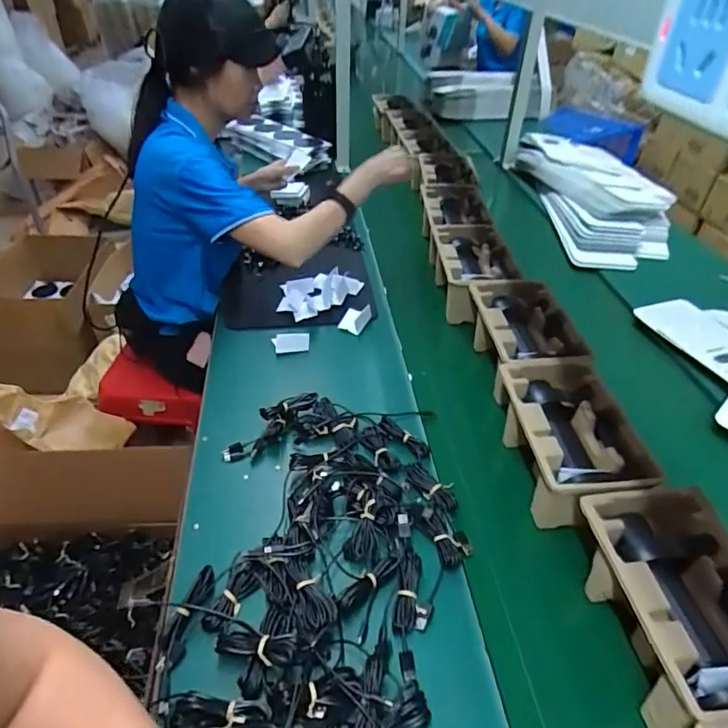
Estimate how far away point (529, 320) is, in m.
0.84
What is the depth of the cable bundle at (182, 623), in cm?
55.5
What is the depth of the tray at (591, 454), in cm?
71.1
